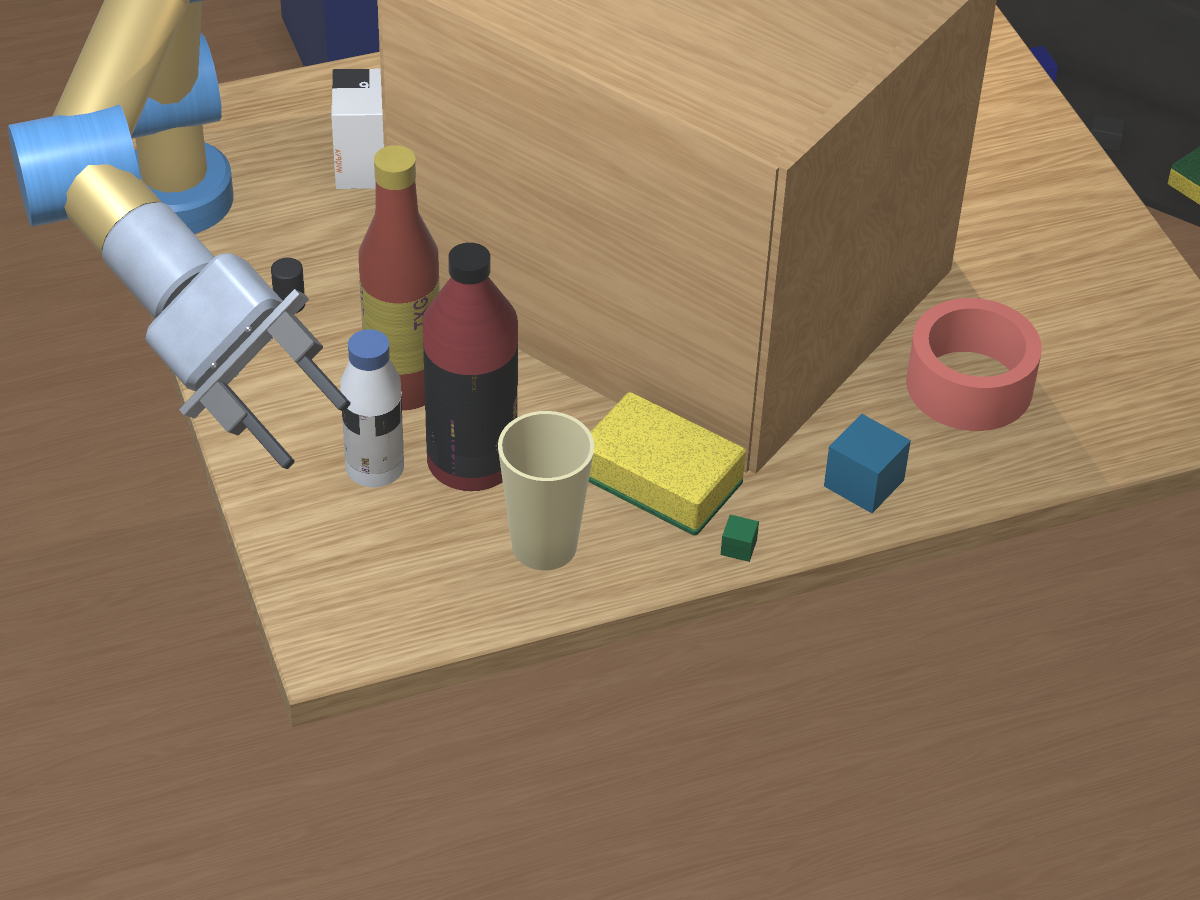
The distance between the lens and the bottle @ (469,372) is 190cm.
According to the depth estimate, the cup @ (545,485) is 186cm from the camera.
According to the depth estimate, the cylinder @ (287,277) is 209cm from the camera.
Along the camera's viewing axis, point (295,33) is 365cm out.
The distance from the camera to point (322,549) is 195cm.
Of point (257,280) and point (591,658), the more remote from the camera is point (591,658).
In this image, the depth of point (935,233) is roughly 210cm.
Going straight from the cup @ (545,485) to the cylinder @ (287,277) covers 35cm.
